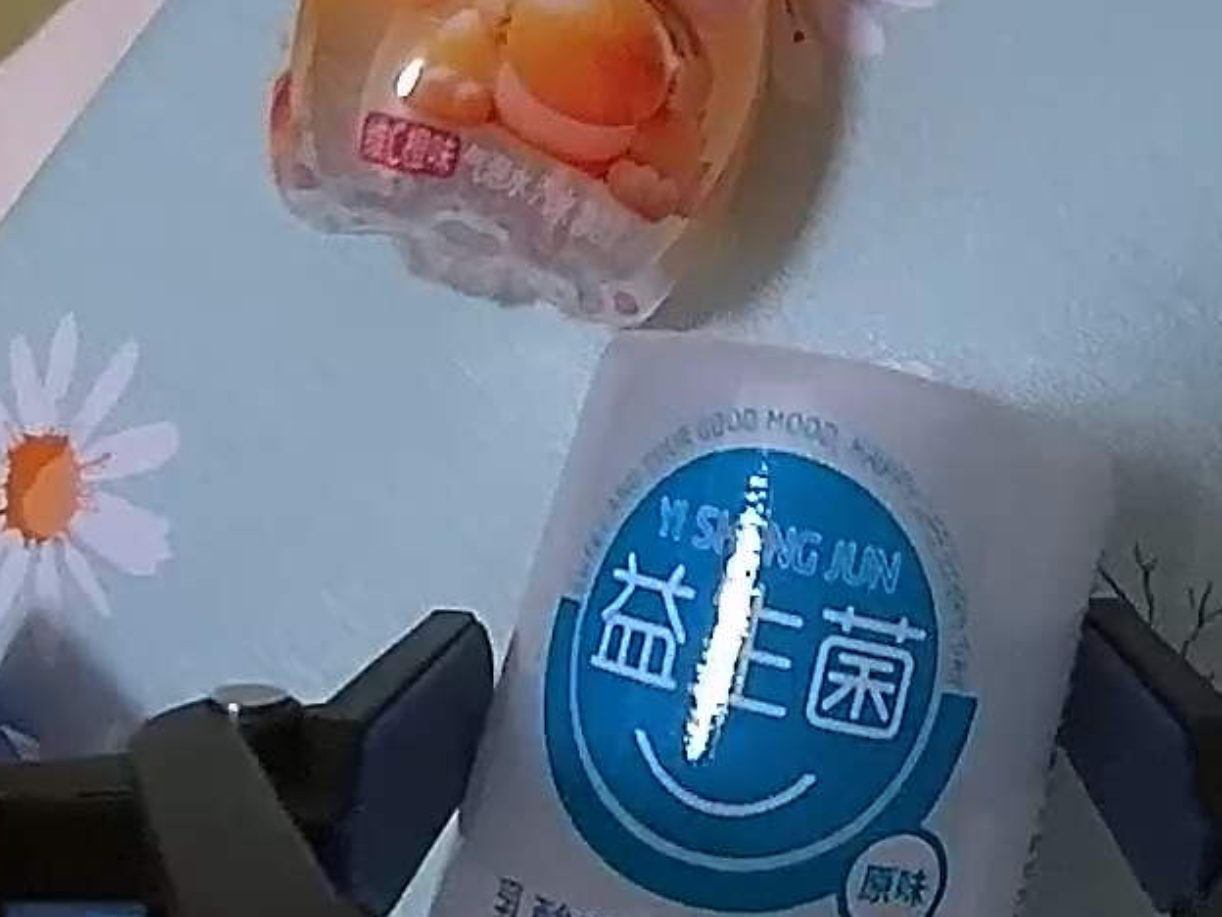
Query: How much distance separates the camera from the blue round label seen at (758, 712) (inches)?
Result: roughly 4.6 inches
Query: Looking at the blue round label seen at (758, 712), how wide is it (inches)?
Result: roughly 1.5 inches
